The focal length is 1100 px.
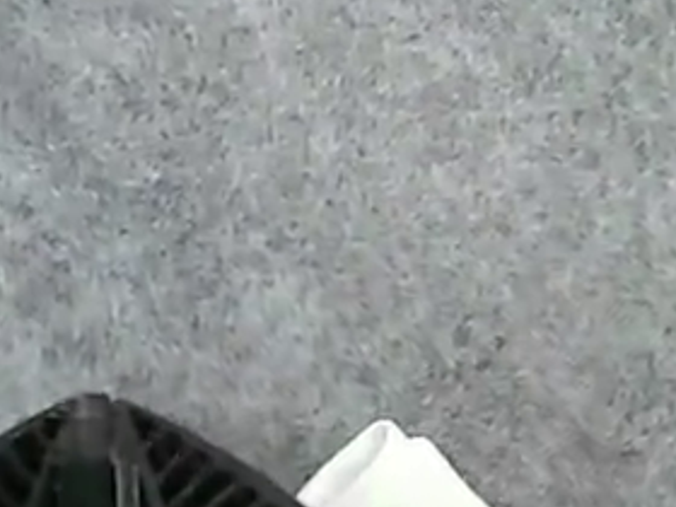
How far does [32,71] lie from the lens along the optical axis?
0.484 feet

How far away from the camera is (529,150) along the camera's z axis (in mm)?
175

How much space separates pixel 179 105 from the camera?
155mm

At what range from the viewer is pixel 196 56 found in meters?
0.16

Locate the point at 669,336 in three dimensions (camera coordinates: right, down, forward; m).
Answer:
(0.050, 0.013, 0.180)

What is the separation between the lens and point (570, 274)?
17.5cm

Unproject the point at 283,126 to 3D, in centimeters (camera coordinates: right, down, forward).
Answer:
(-0.8, -1.8, 16.0)

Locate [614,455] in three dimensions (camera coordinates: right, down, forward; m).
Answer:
(0.040, 0.030, 0.173)

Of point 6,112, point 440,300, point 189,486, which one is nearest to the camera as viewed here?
point 189,486

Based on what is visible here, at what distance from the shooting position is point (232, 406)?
15.2 centimetres

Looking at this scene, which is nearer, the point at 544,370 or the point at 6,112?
the point at 6,112

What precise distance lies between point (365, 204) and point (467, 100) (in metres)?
0.02

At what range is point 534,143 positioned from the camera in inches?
6.91

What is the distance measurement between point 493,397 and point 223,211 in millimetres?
48

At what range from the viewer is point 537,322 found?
0.562 ft

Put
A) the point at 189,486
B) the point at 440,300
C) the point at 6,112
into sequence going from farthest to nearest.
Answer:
the point at 440,300 > the point at 6,112 > the point at 189,486

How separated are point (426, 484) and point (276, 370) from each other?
25 mm

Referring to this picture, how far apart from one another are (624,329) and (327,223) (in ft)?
0.16

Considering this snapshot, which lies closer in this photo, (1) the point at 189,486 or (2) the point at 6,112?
(1) the point at 189,486

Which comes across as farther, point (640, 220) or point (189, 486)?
point (640, 220)

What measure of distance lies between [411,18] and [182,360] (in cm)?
6.3

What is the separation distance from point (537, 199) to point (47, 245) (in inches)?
2.95

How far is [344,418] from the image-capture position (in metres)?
0.16
